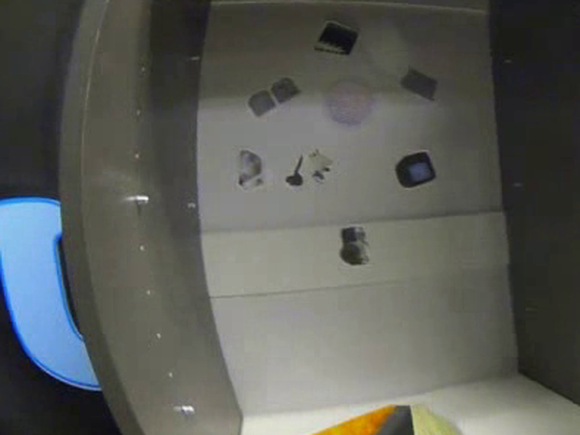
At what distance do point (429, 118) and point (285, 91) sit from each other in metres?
0.176

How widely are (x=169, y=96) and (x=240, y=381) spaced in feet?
1.161

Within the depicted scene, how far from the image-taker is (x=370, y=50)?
0.526 meters

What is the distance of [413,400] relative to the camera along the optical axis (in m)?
0.513

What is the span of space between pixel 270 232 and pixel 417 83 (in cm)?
26.2

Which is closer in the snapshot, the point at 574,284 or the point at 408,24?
the point at 574,284

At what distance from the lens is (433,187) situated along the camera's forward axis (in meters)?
0.531

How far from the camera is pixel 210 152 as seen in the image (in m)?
0.532

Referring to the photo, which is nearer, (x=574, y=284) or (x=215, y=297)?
(x=574, y=284)

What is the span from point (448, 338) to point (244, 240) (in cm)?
27.5

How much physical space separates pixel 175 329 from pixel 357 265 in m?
0.242

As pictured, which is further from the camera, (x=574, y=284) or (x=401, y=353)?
(x=401, y=353)

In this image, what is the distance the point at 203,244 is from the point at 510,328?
39.0 cm

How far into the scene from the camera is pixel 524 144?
1.478 feet

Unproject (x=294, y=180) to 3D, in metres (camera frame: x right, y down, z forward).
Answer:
(0.004, -0.046, 0.532)

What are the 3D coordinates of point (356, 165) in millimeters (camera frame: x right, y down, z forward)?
(75, -67, 531)

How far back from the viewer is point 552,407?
400 mm

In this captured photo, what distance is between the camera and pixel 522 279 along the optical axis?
0.493m

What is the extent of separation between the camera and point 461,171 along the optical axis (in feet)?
1.737

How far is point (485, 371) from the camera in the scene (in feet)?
1.758

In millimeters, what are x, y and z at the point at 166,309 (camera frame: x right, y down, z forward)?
(-103, 78, 358)
